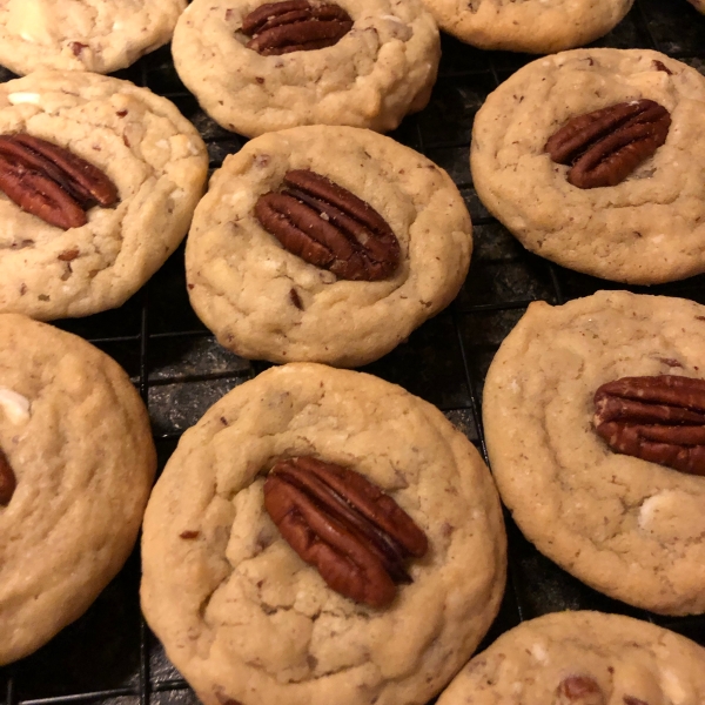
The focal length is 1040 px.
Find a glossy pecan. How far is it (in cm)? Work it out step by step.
Location: (343, 528)
Endpoints: (273, 468), (409, 582)
Size in pixels = √((409 − 273)² + (582 − 468)²) = 177 px
Physical size ≈ 3.1 cm
Depth = focal length × physical size / size in pixels = 1040 × 3.1 / 177 = 18.2 cm
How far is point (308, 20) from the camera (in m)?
0.233
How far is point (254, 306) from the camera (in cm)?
20.4
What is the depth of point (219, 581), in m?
0.183
